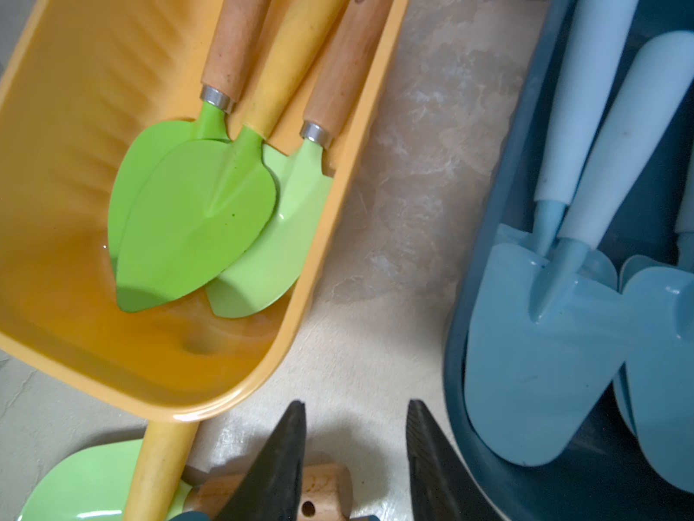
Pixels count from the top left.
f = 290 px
Was the camera aimed too far left to have the dark blue box at (x=456, y=342) centred?

Yes

If this image were split down the middle into two tiles, which tile would lack the part of the dark blue box at (x=456, y=342), left or right?

Left

